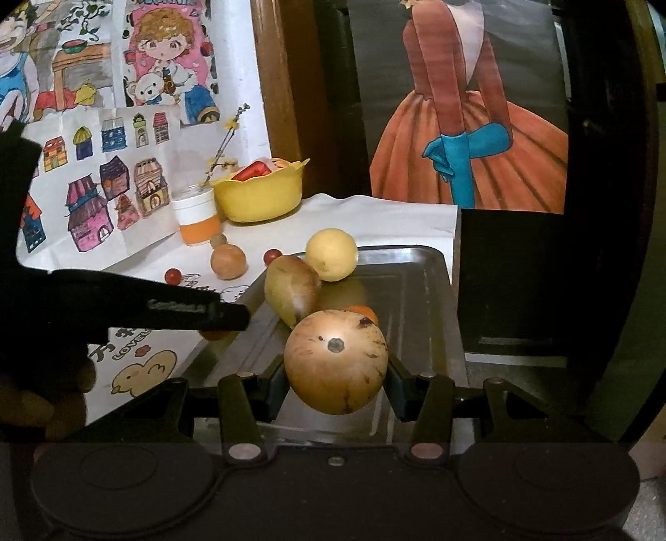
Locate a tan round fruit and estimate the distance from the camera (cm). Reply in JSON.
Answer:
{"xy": [336, 361], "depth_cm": 11.5}

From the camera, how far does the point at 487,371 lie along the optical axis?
966 mm

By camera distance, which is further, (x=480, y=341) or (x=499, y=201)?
(x=480, y=341)

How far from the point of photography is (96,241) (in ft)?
1.233

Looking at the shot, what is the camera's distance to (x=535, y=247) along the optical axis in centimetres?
80.5

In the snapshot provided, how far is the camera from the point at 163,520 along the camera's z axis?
33 millimetres

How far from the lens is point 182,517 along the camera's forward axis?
0.114 ft

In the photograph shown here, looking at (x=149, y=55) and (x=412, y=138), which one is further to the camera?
(x=412, y=138)

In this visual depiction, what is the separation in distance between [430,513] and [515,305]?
105.3 cm

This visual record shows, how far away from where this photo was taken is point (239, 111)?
0.509 metres

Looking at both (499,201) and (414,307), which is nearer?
(414,307)

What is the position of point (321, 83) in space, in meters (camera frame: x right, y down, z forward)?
(-0.042, -0.570, 0.737)

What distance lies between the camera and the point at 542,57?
525 millimetres

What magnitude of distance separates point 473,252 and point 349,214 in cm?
50.4

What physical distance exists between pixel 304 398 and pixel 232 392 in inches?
1.75

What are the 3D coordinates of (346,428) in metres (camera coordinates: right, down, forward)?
(0.006, 0.082, 0.167)

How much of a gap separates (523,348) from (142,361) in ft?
3.708

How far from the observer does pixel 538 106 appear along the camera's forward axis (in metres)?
0.605
